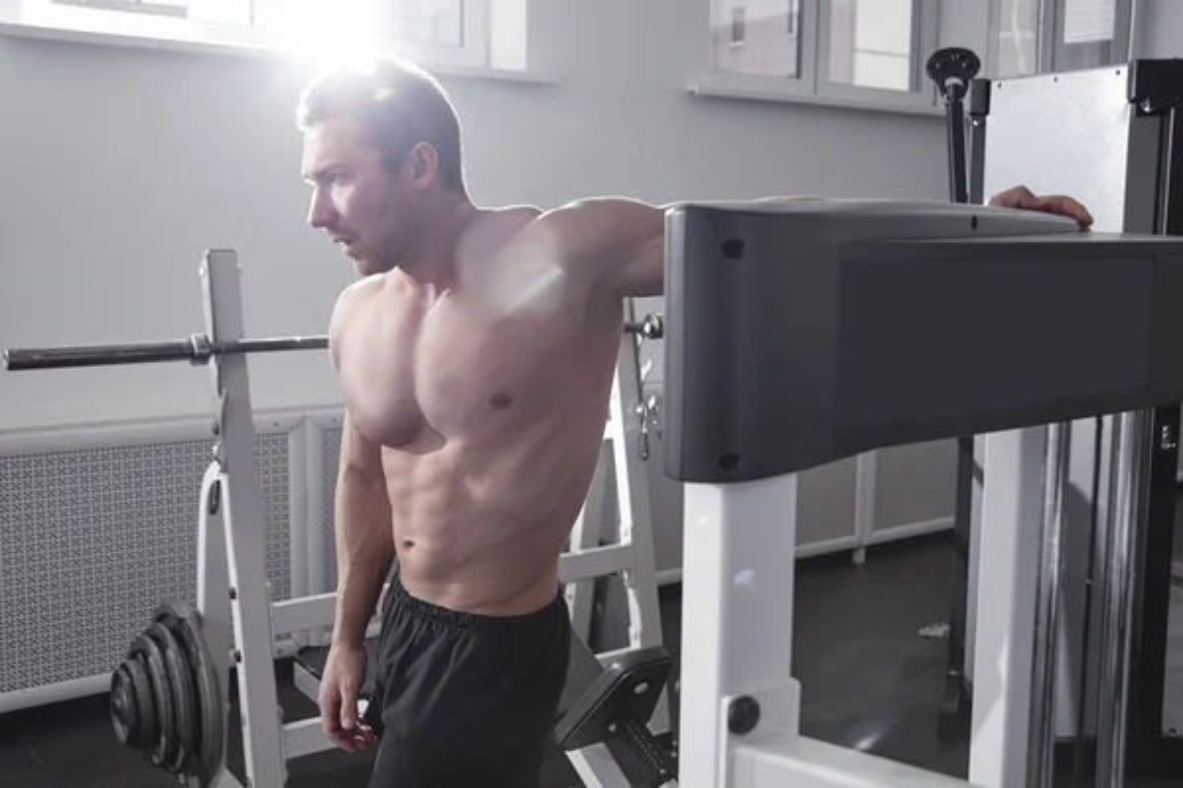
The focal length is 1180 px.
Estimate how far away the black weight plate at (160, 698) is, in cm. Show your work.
Opposite edges: (145, 629), (171, 766)
Real size ≈ 23.0 cm
Size in the image = sqrt((171 - 145)^2 + (766 - 629)^2) = 139 px
Depth = focal length * real size / size in the image = 1180 * 23.0 / 139 = 195.3 cm
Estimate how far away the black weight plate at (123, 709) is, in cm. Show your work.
Opposite edges: (122, 661), (127, 746)
Real size ≈ 14.2 cm
Size in the image = sqrt((127 - 122)^2 + (746 - 661)^2) = 85 px
Depth = focal length * real size / size in the image = 1180 * 14.2 / 85 = 197.1 cm
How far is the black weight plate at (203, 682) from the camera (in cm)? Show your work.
Opposite edges: (169, 600), (210, 787)
Real size ≈ 31.5 cm
Size in the image = sqrt((210 - 169)^2 + (787 - 600)^2) = 191 px
Depth = focal length * real size / size in the image = 1180 * 31.5 / 191 = 194.6 cm
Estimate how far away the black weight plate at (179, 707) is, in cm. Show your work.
Opposite edges: (168, 628), (180, 774)
Real size ≈ 23.9 cm
Size in the image = sqrt((180 - 168)^2 + (774 - 628)^2) = 146 px
Depth = focal length * real size / size in the image = 1180 * 23.9 / 146 = 193.2 cm
